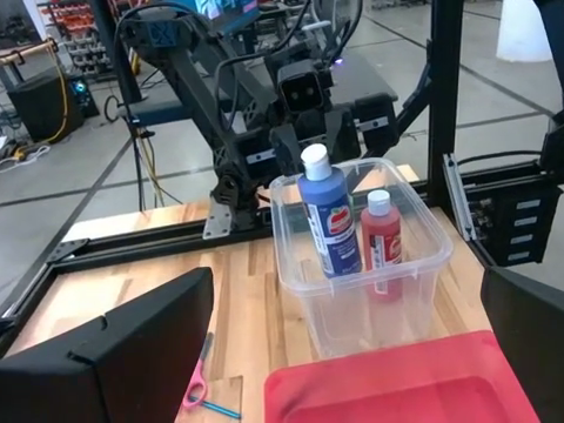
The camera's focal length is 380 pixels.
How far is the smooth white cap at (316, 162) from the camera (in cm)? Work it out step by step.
Real size: about 3.7 cm
Edges: (311, 144), (321, 179)
Size in pixels = sqrt((321 - 311)^2 + (179 - 144)^2) = 36 px
Distance from the camera = focal length * real size / size in pixels = 380 * 3.7 / 36 = 39.1 cm
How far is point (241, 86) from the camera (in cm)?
54.2
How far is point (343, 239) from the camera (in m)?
0.41
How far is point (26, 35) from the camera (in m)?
4.59
